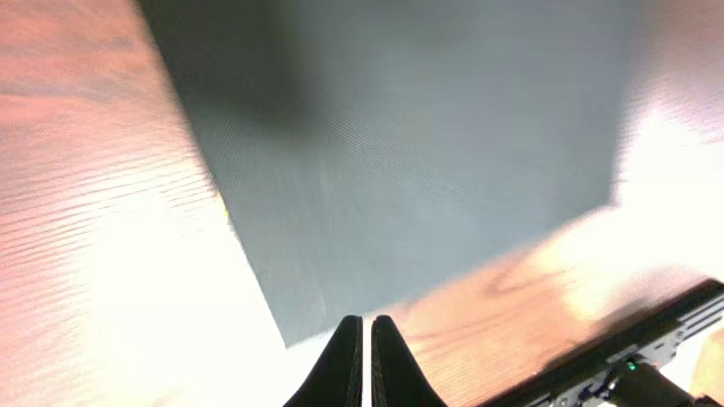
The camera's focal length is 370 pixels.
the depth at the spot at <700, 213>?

40.5 centimeters

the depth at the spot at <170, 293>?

21.8 centimeters

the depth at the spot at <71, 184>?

17.8 centimeters

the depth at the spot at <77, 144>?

17.2 centimeters

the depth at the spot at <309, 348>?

27.5 centimeters

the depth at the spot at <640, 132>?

31.6 centimeters

